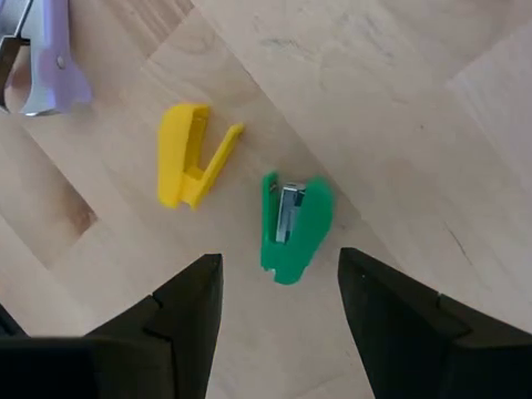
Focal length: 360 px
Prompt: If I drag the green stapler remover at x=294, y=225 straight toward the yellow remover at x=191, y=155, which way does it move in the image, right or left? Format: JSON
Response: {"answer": "left"}

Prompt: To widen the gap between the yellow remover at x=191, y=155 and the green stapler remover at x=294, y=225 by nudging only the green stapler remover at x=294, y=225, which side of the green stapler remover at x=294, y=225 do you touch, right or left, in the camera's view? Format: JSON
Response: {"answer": "left"}

